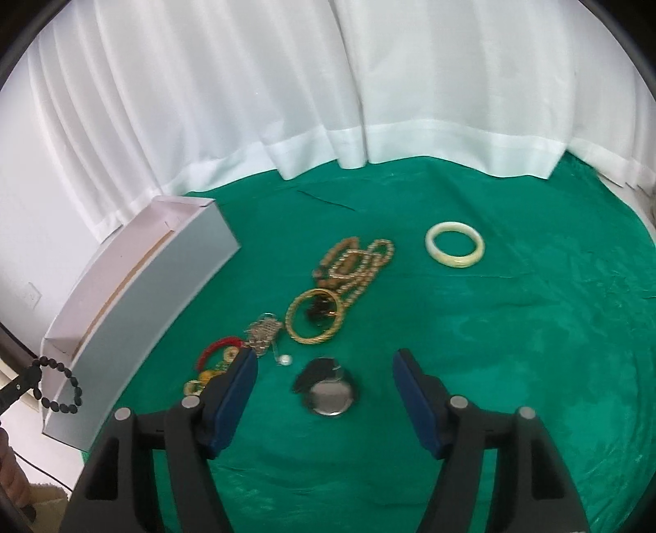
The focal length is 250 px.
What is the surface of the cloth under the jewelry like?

It is smooth and slightly shiny, with some wrinkles.

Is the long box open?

Yes, it's open.

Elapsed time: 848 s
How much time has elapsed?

848 s

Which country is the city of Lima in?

Lima is in Peru.

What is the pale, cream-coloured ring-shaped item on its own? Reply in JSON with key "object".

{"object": "bangle"}

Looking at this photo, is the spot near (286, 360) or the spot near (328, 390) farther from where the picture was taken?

the spot near (286, 360)

